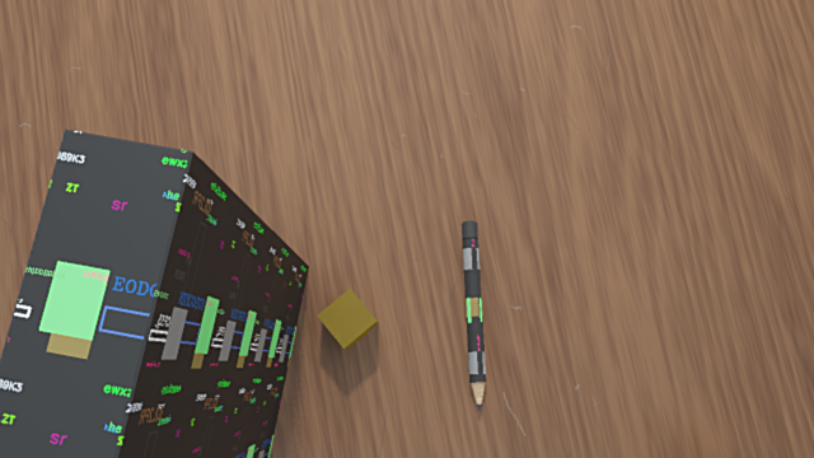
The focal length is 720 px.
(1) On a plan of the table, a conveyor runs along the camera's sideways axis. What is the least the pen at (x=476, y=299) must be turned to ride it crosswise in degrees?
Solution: 1
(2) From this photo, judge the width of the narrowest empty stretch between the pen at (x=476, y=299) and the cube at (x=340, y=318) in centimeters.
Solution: 5.5
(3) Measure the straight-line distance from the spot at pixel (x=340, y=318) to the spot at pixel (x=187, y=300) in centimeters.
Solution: 20.4
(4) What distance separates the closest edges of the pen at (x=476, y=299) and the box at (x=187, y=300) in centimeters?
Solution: 9.9
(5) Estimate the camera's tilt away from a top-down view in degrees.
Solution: 11
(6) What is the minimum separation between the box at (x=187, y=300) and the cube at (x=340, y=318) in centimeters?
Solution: 1.5
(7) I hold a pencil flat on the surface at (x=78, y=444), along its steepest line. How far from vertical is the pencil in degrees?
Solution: 90
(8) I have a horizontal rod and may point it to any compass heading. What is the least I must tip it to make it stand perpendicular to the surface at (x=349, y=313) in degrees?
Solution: 90
